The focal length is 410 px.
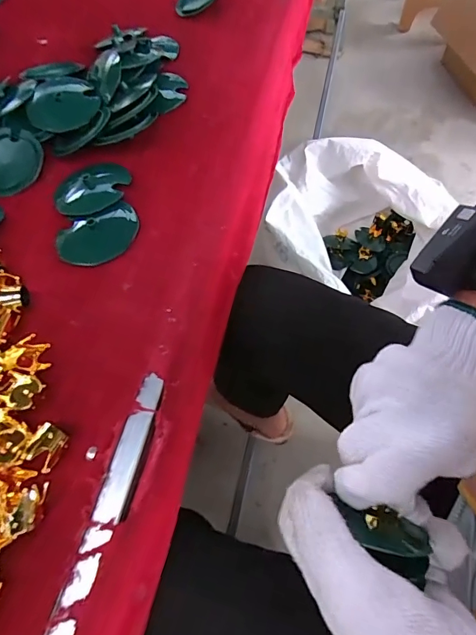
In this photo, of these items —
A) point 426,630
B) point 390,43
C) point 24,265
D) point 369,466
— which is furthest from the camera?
point 390,43

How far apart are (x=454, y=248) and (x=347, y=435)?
14.8 centimetres

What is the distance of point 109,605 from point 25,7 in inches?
29.92

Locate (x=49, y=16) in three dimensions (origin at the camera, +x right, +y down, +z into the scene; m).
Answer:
(-0.276, -0.444, 0.585)

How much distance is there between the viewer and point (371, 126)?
1454 mm

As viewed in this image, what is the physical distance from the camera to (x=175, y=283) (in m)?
0.372

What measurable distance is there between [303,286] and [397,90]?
1.400m

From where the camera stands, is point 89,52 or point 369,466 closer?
point 369,466

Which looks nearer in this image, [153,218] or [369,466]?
[369,466]

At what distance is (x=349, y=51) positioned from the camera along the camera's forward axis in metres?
1.524

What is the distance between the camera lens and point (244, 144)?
477mm

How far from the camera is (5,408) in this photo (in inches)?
13.26

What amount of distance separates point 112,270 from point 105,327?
0.055m

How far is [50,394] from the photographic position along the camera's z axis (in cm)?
34.6

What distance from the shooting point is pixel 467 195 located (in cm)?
120.3

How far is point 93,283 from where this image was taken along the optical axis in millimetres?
386

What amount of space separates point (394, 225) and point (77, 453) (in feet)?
2.743

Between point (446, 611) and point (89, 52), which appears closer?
point (446, 611)

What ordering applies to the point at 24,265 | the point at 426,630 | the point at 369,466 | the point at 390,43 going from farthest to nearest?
the point at 390,43 → the point at 24,265 → the point at 369,466 → the point at 426,630

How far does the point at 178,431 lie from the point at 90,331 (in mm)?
112

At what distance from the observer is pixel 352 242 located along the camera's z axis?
89.8 cm

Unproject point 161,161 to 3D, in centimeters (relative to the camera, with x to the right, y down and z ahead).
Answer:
(-8.1, -17.0, 43.8)

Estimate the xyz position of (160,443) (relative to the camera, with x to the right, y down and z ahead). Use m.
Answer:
(-0.053, 0.087, 0.329)
